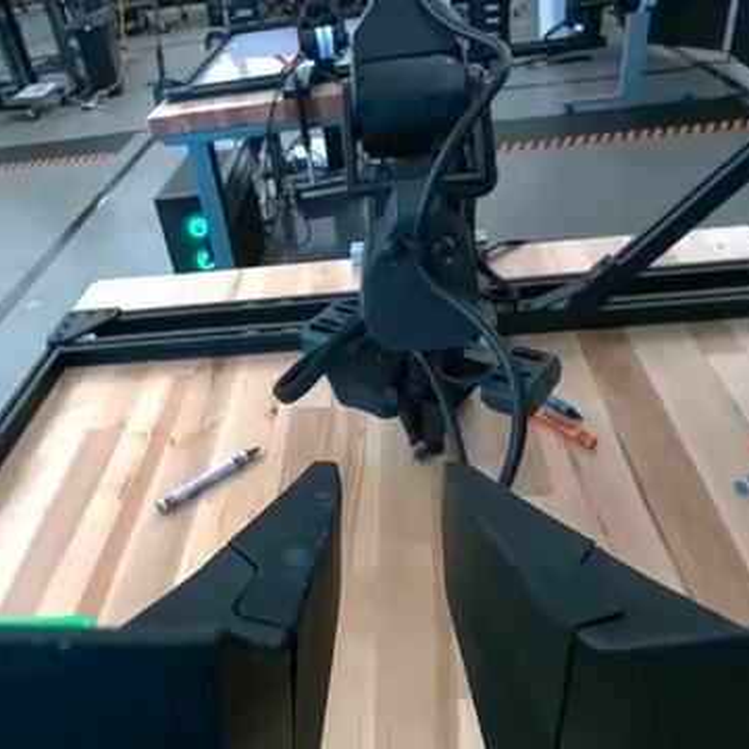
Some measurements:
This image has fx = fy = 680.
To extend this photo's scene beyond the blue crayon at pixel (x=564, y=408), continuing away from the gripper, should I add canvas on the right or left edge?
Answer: right
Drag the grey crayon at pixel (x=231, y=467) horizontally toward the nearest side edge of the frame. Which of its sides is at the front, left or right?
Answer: left
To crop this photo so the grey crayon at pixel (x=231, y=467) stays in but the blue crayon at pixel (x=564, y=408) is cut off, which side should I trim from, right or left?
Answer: right
